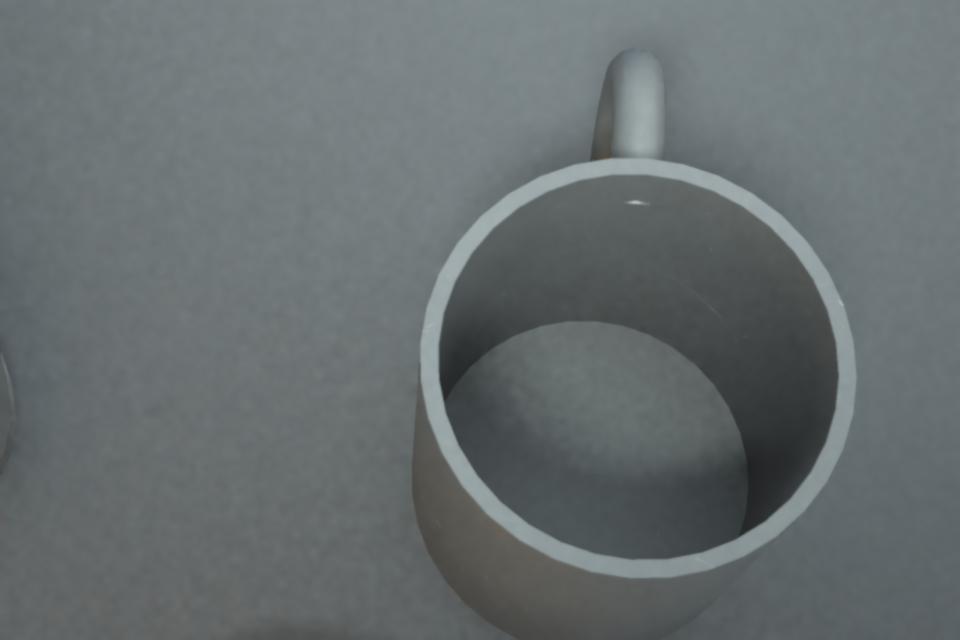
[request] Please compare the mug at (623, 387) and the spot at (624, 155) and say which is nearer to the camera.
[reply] spot at (624, 155)
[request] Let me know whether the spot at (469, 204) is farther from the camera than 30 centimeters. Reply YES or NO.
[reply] YES.
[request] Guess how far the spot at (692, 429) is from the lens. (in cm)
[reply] 40.5
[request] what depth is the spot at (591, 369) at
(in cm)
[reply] 40.8
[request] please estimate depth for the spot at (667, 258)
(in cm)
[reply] 36.8
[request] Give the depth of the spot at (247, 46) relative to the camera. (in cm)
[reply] 43.2
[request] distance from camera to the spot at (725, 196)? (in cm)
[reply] 33.2
